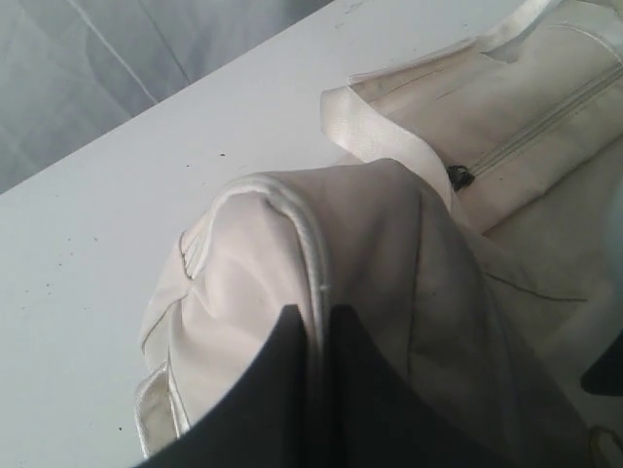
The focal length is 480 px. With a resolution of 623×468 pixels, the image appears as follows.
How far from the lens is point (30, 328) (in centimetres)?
38.3

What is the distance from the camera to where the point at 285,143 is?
1.376 feet

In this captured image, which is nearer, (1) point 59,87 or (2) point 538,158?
(2) point 538,158

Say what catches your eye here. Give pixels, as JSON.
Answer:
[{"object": "bag", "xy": [389, 254]}]

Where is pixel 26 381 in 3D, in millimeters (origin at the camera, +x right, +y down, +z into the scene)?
(-208, 124, 355)

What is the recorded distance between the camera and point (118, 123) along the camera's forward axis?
57.8cm

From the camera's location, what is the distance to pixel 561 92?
0.318 meters

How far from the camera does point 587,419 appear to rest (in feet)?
0.794

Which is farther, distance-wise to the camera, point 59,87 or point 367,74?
point 59,87

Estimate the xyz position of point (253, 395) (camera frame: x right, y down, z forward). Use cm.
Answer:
(-0.9, 2.9, 7.7)

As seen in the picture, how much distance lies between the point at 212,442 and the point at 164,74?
1.806 ft

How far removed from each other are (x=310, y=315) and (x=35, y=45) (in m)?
0.500

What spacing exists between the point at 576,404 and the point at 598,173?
137 millimetres

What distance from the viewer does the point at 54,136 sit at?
0.559 metres

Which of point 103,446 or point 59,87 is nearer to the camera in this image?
point 103,446

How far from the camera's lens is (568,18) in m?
0.340

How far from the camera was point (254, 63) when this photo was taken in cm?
49.9

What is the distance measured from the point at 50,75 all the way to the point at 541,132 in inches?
18.69
